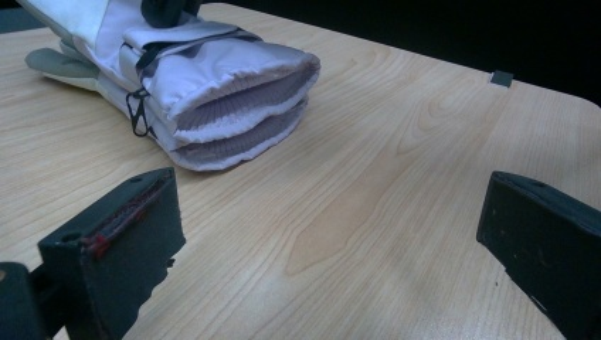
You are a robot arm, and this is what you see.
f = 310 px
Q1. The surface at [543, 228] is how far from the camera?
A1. 70 millimeters

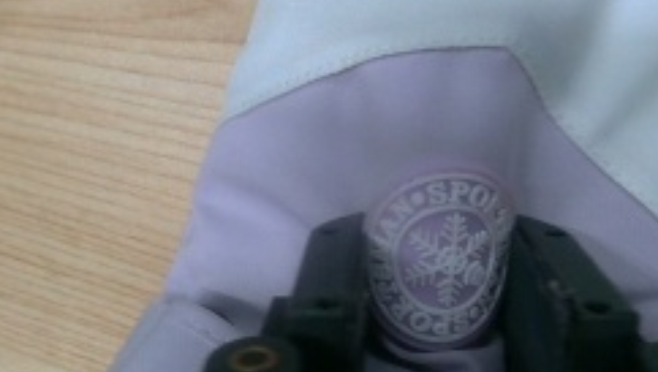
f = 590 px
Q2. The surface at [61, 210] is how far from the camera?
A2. 140 millimeters

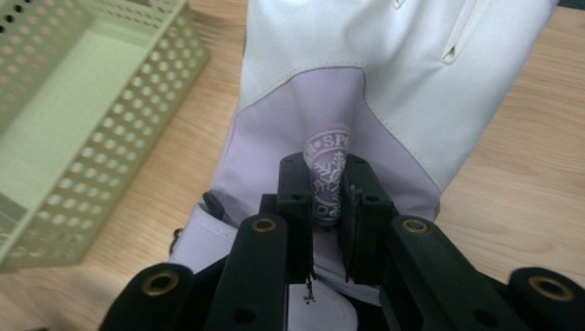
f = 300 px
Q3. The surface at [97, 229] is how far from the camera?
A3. 295 millimeters

